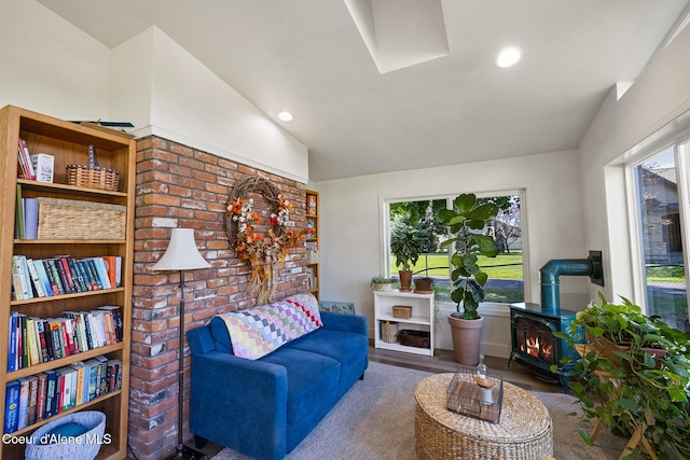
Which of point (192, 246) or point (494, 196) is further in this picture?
point (494, 196)

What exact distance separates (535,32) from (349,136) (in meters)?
1.87

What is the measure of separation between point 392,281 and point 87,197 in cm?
328

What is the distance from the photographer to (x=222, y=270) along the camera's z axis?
238 cm

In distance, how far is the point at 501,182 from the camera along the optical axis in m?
3.53

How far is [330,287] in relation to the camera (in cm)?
452

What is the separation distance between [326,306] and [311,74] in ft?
9.97

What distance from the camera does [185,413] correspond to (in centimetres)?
198

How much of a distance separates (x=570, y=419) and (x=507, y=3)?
9.83ft

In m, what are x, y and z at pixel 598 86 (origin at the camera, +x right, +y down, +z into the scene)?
(2.07, -1.17, 2.31)

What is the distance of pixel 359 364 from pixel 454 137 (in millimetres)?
2609

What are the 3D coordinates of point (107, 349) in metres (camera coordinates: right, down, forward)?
(-1.47, 0.74, 1.75)

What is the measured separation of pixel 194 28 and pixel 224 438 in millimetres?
2734

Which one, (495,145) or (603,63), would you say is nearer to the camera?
(603,63)

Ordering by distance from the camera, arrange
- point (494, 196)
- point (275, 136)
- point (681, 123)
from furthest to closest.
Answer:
1. point (494, 196)
2. point (275, 136)
3. point (681, 123)

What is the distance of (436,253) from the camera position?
392 centimetres

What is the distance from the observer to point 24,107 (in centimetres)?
170

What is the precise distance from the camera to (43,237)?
5.05 feet

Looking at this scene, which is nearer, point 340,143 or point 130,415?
point 130,415

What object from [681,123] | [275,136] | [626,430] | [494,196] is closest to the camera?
[681,123]

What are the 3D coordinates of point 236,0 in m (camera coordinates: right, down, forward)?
(-0.66, -1.41, 1.73)

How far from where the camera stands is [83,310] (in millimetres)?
1851

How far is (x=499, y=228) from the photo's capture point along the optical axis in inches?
142
